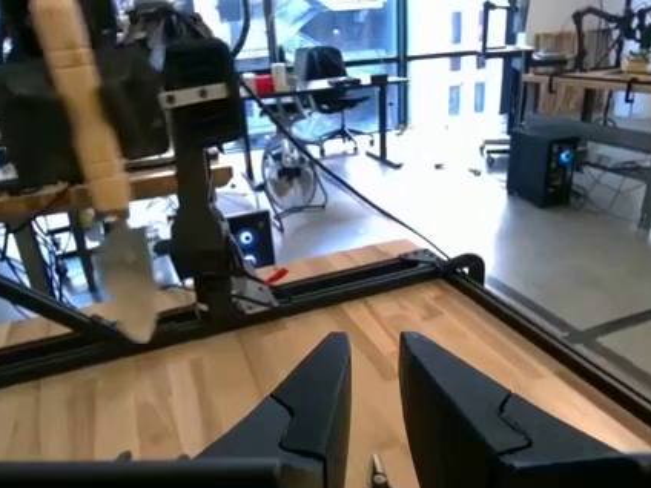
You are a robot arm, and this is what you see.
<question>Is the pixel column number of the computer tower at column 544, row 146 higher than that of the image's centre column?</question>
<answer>yes</answer>
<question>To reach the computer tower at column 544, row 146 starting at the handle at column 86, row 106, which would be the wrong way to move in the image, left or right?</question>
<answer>left</answer>
